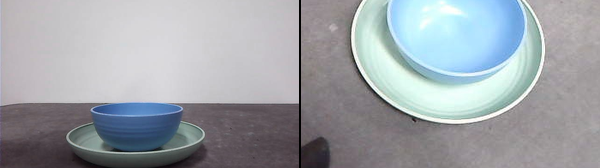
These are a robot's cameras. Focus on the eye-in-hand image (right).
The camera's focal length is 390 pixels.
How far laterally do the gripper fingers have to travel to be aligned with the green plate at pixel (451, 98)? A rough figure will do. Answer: 1 inch to the left
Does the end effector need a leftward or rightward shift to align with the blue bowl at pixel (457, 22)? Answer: Left
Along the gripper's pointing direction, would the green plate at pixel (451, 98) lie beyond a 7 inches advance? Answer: Yes
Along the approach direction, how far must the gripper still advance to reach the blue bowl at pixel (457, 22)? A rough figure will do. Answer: Around 12 inches
